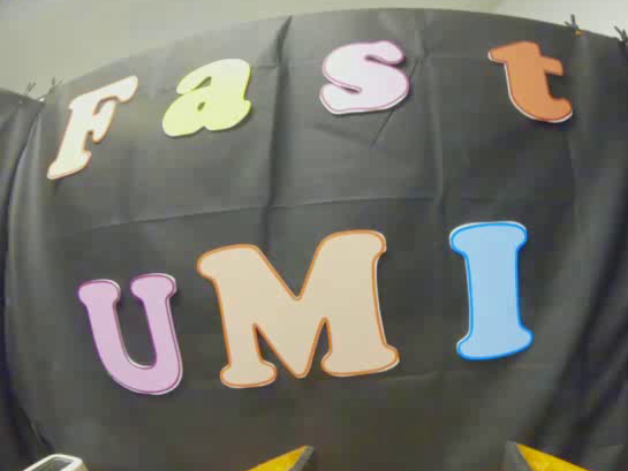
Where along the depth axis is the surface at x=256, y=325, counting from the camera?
I'd estimate 0.721 metres.
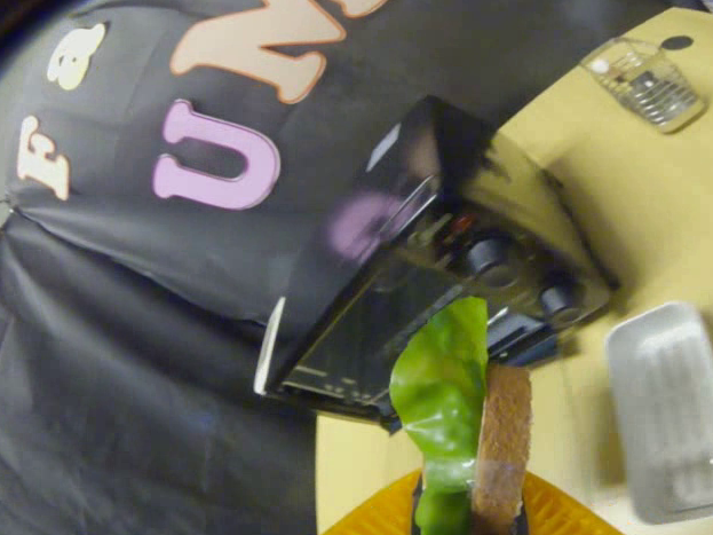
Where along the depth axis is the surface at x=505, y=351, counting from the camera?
I'd estimate 0.303 metres.
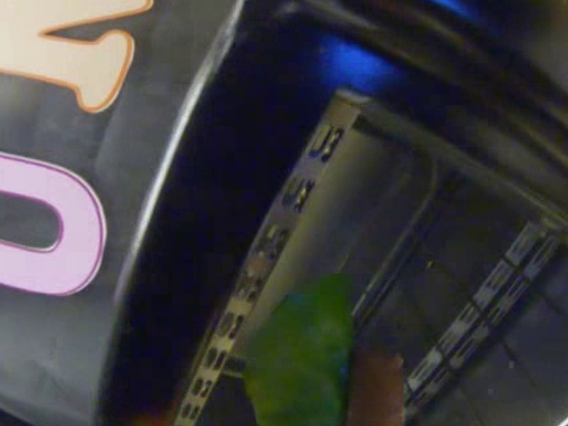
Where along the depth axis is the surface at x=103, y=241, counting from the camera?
I'd estimate 0.593 metres.
